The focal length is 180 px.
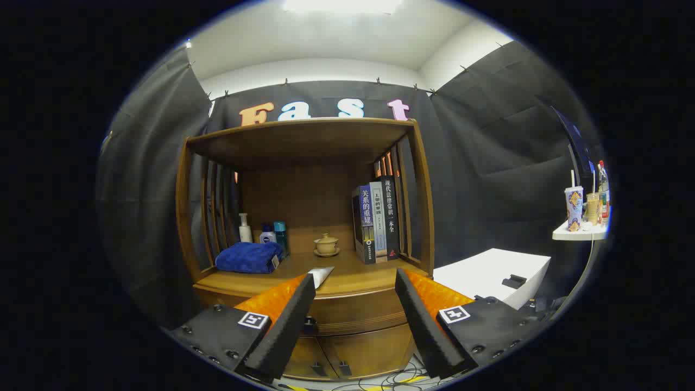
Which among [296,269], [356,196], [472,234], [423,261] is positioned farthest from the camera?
[472,234]

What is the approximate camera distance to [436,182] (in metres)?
1.03

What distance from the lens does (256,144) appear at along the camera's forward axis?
1.498 feet

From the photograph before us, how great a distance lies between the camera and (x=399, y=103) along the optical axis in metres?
1.00

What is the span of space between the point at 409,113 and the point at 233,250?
1.30 meters

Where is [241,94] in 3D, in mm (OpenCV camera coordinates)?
(-753, -838, 792)

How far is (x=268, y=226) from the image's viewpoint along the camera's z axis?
65.8cm

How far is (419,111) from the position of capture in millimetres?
1051

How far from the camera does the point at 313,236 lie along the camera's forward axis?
0.73m

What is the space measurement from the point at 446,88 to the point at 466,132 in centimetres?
58.8

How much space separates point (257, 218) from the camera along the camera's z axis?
27.42 inches

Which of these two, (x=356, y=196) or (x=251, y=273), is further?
(x=356, y=196)

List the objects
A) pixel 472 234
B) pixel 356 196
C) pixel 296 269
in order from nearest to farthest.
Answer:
1. pixel 296 269
2. pixel 356 196
3. pixel 472 234

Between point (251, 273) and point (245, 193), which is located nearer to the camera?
point (251, 273)

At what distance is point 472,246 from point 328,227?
1050 mm

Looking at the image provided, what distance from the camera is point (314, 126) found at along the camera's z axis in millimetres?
418

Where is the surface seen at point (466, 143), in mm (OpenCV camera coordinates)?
(856, -515, 1078)

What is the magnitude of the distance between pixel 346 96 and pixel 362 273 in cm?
110.2

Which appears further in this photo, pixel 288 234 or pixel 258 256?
pixel 288 234

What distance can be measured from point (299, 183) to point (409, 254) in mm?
543

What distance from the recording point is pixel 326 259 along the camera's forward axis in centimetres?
59.4

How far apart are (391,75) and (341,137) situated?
1268 mm

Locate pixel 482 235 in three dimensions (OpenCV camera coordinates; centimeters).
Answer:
(95.2, 27.5, 104.3)
